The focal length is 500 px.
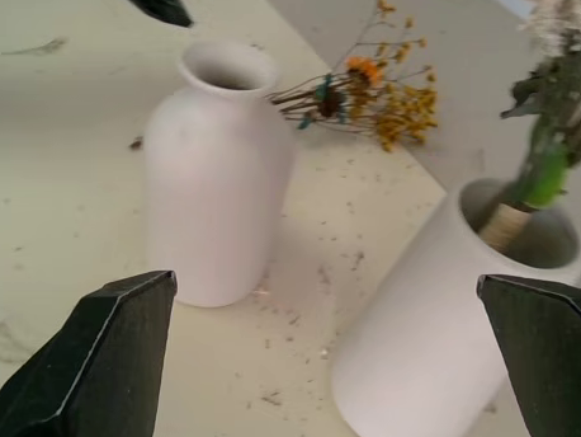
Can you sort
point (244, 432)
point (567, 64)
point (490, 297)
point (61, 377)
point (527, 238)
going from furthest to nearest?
point (244, 432) > point (527, 238) > point (567, 64) > point (490, 297) > point (61, 377)

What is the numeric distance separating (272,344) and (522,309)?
21.7 centimetres

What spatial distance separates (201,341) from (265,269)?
0.197 ft

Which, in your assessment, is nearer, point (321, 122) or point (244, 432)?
point (244, 432)

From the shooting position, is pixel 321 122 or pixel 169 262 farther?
pixel 321 122

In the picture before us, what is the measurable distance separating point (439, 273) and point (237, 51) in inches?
5.45

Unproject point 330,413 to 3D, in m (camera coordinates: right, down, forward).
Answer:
(0.022, 0.107, 0.271)

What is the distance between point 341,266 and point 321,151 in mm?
125

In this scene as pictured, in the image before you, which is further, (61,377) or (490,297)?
(490,297)

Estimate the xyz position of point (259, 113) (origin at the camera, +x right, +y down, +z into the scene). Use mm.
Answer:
(-14, -48, 231)

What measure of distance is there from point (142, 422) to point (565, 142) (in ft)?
0.576

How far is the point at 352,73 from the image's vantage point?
0.442m

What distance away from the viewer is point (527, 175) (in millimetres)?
201

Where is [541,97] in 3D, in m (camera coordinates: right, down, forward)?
(0.093, -0.045, 0.187)

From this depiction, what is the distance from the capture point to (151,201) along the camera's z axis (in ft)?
0.857

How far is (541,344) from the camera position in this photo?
82mm

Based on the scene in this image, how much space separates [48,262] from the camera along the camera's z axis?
298 mm

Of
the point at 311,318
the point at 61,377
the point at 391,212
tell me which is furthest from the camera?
the point at 391,212

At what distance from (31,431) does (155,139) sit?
0.639 feet

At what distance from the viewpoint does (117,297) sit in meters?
0.075

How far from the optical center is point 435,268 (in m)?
0.199

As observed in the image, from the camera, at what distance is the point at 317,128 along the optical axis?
45.6 centimetres

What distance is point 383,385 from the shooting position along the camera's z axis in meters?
0.236
